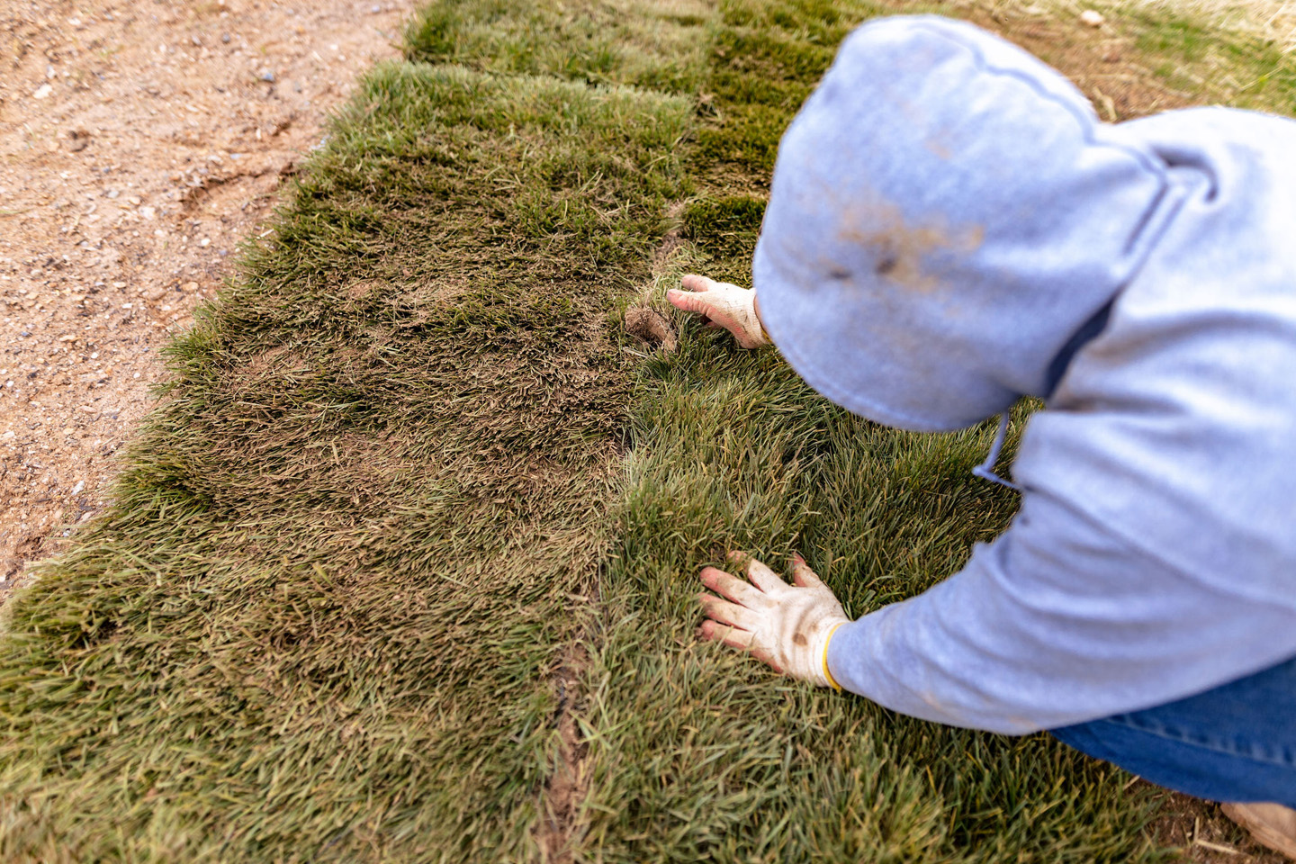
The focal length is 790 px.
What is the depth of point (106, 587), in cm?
89.9
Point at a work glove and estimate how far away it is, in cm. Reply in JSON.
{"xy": [774, 616], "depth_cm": 91.1}
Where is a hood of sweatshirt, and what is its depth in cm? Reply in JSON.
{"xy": [948, 226], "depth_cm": 58.3}
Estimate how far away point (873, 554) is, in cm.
97.6
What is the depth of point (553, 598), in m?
0.93
